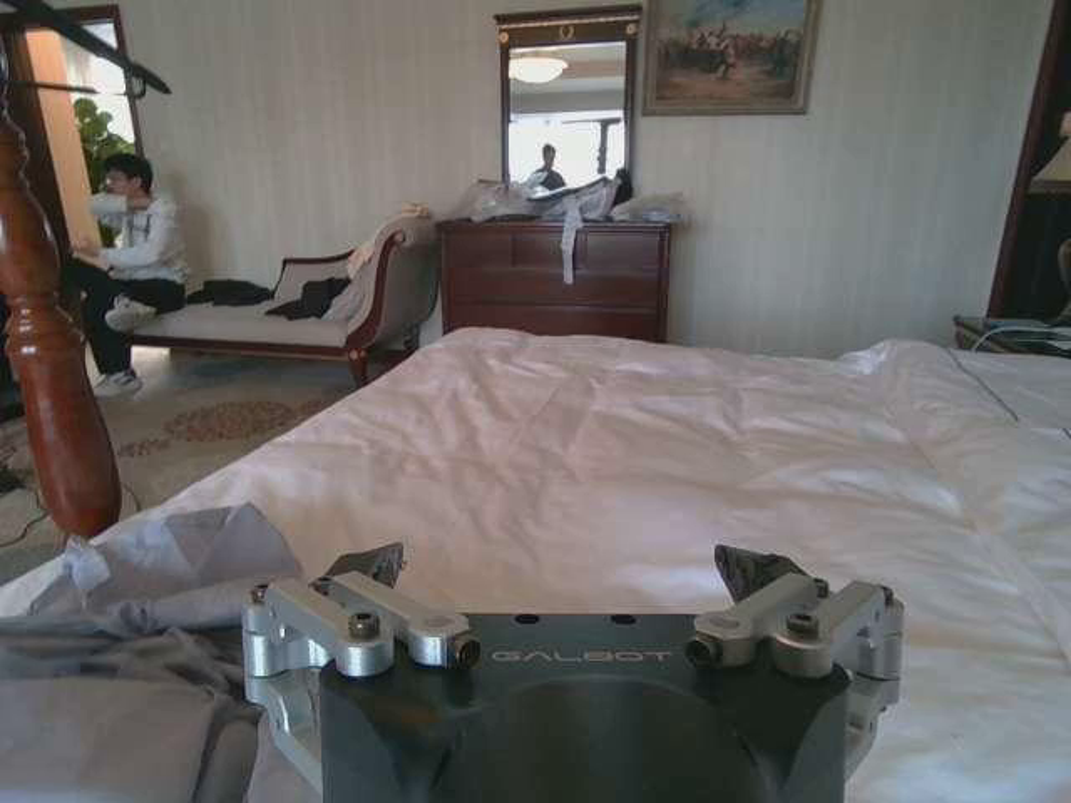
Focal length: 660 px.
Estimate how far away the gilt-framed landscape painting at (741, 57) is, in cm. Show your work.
Physical span ≈ 79.6 cm
Edge pixels: (646, 57), (812, 57)
Span in the image = 812 − 646 = 166 px
Distance from the camera = focal length × physical span / span in the image = 660 × 79.6 / 166 = 316.5 cm
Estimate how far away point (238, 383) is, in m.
3.708
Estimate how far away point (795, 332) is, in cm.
354.6
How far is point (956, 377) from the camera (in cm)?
125.5
